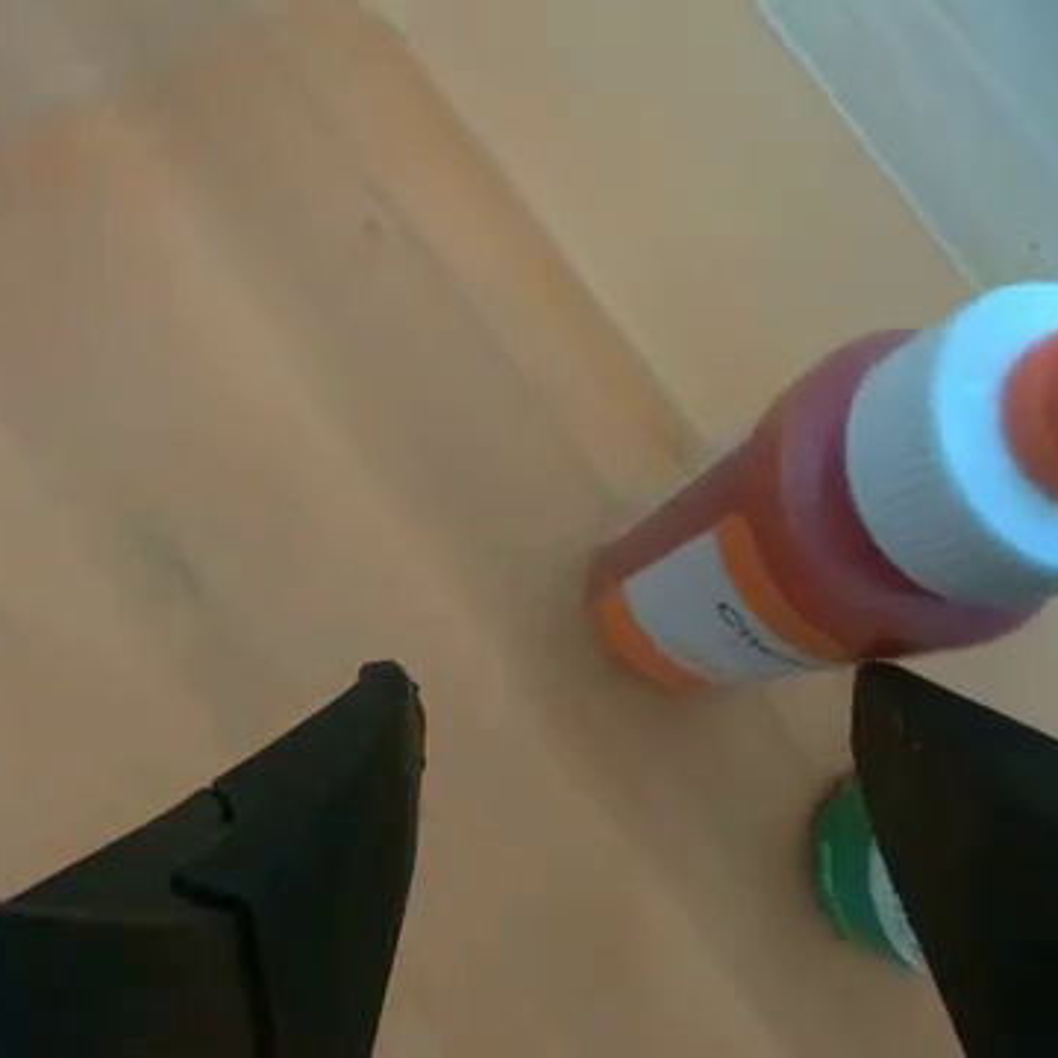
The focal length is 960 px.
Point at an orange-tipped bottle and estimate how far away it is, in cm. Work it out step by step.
Location: (962, 480)
Edge pixels: (956, 314), (1057, 593)
Size in the image = sqrt((1057 - 956)^2 + (593 - 314)^2) = 297 px
Real size: about 2.6 cm
Depth = focal length * real size / size in the image = 960 * 2.6 / 297 = 8.4 cm
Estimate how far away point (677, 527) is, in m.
0.128
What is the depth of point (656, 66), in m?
0.197
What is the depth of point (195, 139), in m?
0.173
